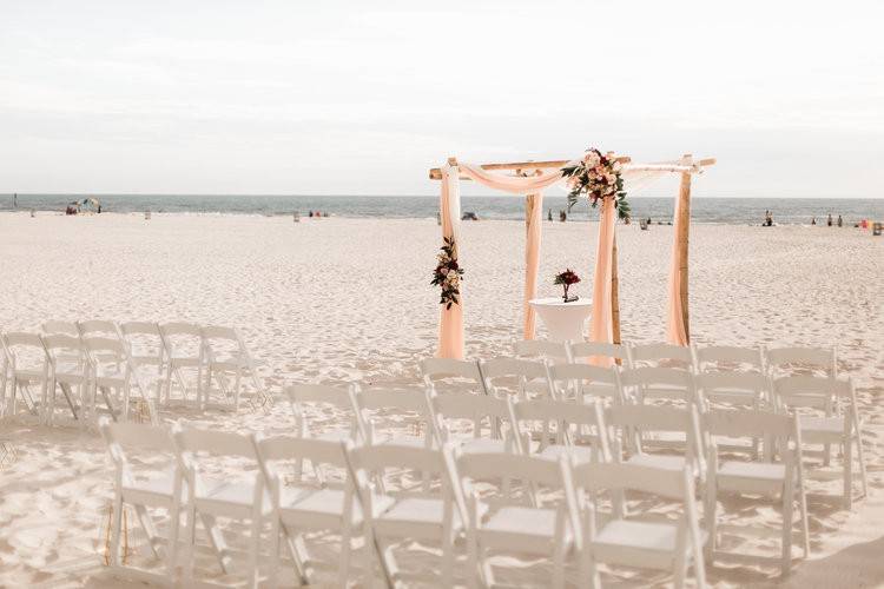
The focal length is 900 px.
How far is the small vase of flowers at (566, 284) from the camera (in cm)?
992.2
